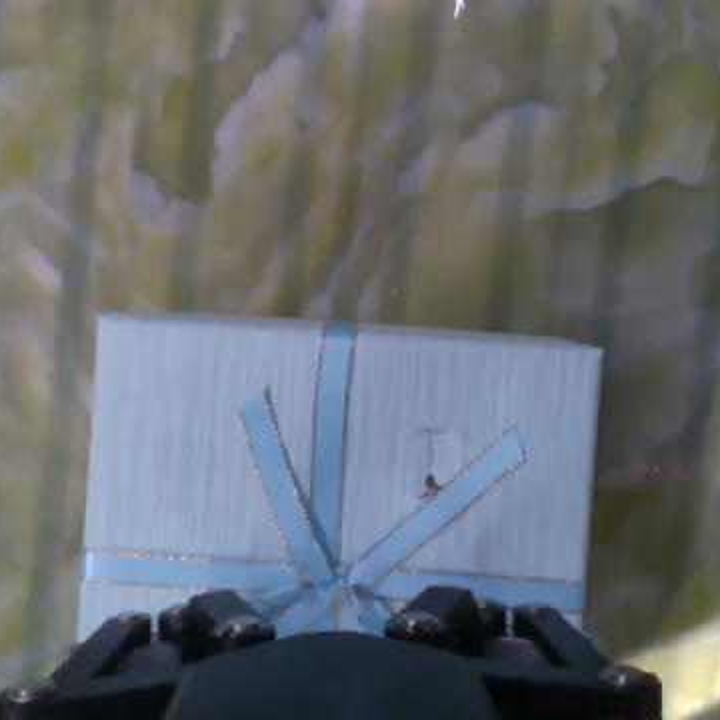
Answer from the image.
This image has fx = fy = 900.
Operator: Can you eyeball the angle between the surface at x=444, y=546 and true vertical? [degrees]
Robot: 88
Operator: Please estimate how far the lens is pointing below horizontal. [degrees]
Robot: 86
